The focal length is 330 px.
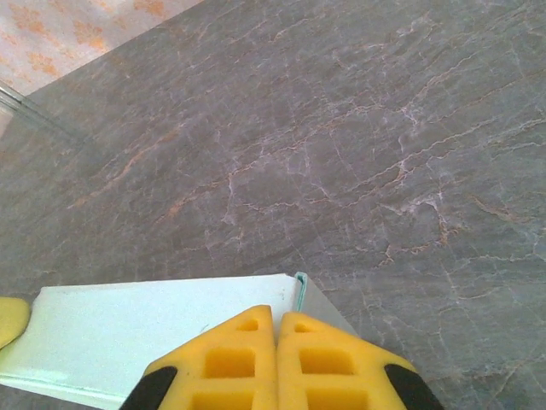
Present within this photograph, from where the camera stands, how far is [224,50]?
385 millimetres

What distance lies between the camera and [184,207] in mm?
296

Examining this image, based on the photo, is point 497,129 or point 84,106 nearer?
point 497,129

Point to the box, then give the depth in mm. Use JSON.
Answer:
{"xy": [154, 317], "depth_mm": 125}

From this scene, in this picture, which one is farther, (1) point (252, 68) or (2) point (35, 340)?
(1) point (252, 68)

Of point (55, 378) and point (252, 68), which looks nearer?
point (55, 378)

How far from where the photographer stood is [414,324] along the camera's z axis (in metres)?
0.170

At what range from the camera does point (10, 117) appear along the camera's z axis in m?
0.697

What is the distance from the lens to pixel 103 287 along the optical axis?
0.148 m

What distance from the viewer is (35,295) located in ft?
1.147

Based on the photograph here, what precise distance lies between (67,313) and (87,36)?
0.567 metres

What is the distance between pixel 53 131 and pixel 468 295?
0.612 metres

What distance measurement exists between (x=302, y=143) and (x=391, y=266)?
0.120 meters

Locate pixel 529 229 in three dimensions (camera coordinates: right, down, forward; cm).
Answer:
(12.6, 1.3, 16.4)

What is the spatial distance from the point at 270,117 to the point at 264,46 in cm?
10.4

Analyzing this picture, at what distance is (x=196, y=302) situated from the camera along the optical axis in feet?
0.393

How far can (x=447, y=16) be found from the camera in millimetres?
250

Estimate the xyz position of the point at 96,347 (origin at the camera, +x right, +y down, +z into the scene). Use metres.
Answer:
(-0.070, 0.057, 0.129)
